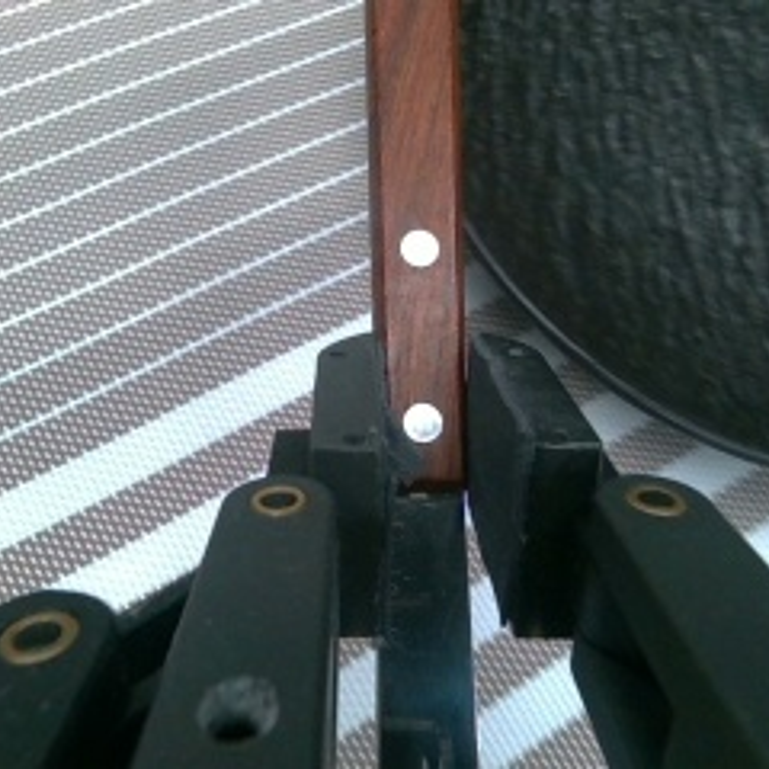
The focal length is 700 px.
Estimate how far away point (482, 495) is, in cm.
8.9
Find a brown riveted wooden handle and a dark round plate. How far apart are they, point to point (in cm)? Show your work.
Brown riveted wooden handle: pixel (421, 213), depth ~ 9.7 cm
Dark round plate: pixel (751, 161), depth ~ 18.8 cm
Difference in the image plane ~ 10.5 cm
Depth difference = 18.8 - 9.7 = 9.1 cm
Total distance = sqrt(difference in the image plane**2 + depth difference**2) = sqrt(10.5**2 + 9.1**2) = 13.9 cm
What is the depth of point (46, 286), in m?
0.167
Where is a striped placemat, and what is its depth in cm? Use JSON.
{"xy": [75, 168], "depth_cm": 17.8}
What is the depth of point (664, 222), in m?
0.177
